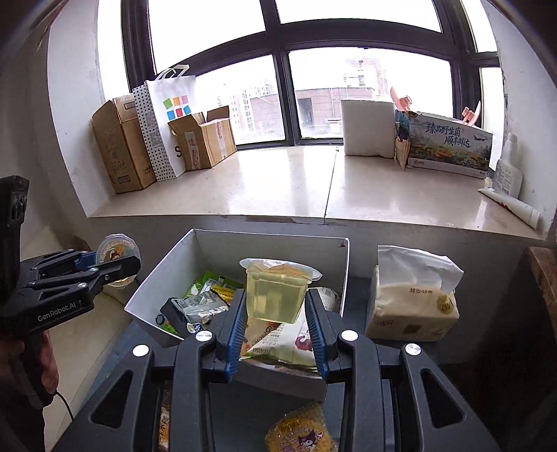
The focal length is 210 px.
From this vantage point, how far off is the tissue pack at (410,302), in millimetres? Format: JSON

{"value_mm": 237}

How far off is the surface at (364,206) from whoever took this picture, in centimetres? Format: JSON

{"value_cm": 35.2}

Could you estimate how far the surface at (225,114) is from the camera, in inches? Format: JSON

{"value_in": 30.5}

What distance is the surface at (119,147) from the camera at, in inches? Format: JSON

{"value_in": 23.4}

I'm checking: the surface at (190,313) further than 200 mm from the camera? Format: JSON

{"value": true}

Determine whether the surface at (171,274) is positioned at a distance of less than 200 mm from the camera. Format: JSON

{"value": false}

